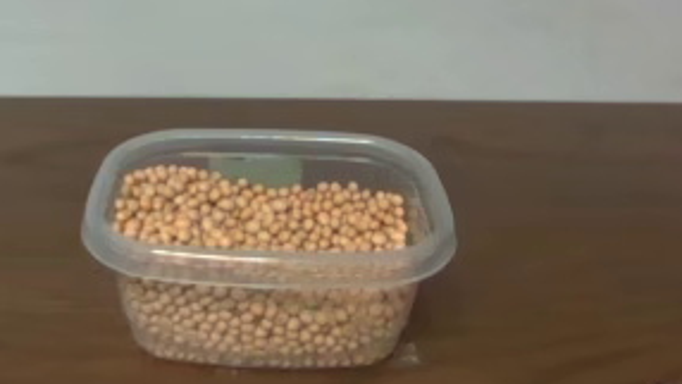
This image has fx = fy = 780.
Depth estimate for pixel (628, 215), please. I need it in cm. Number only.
51
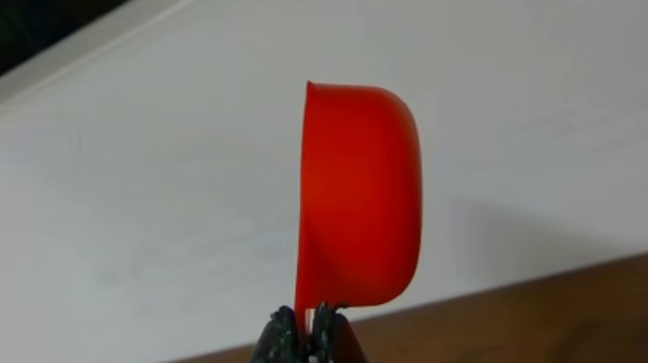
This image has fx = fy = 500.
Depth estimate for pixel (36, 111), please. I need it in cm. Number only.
46
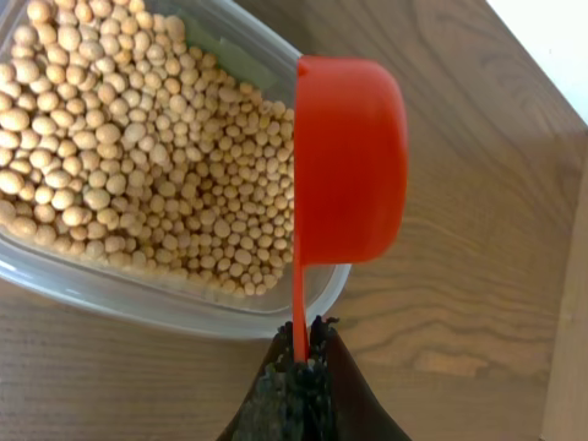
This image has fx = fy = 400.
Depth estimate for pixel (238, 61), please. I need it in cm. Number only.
17
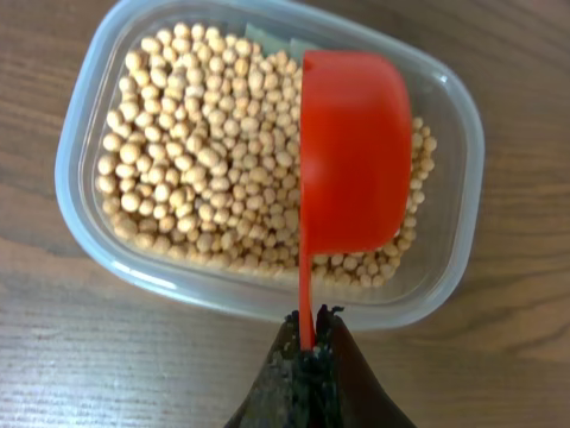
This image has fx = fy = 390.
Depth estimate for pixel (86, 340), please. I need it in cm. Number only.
19
